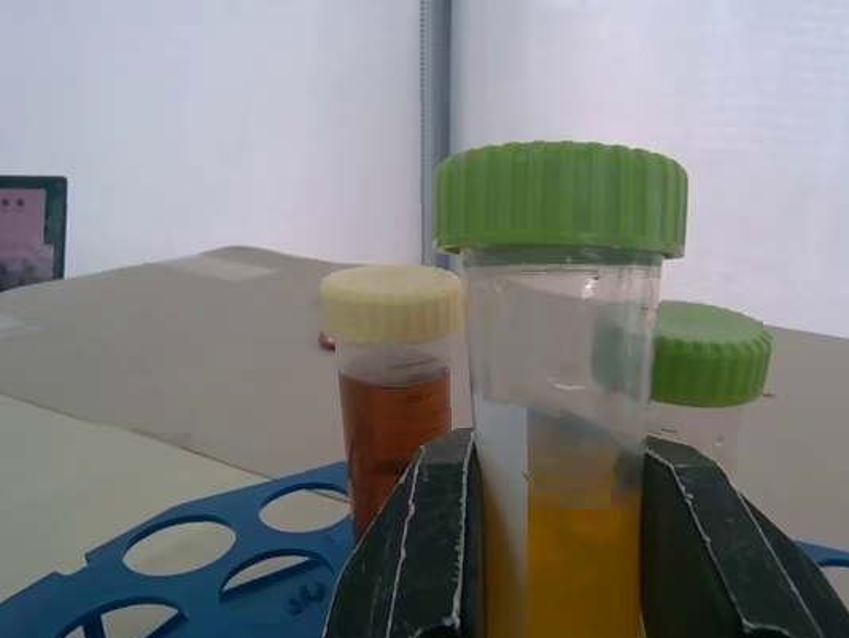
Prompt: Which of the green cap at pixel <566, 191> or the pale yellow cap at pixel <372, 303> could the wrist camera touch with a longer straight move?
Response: the pale yellow cap

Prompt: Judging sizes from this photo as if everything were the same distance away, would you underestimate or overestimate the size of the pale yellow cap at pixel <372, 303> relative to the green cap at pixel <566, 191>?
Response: underestimate

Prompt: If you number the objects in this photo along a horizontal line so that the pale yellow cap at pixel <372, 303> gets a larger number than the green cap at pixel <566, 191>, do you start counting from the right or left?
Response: right

